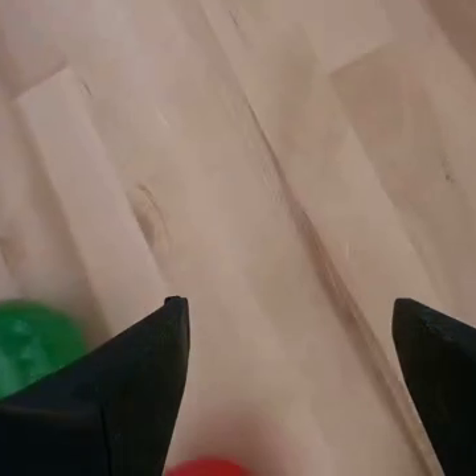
The side of the gripper that the green lime is on is the left.
Only counting the approach direction, the green lime is forward of the fingertip plane by 8.5 cm.
Seen from the wrist camera, the green lime sits off the gripper axis vertically, at 6.4 cm down.
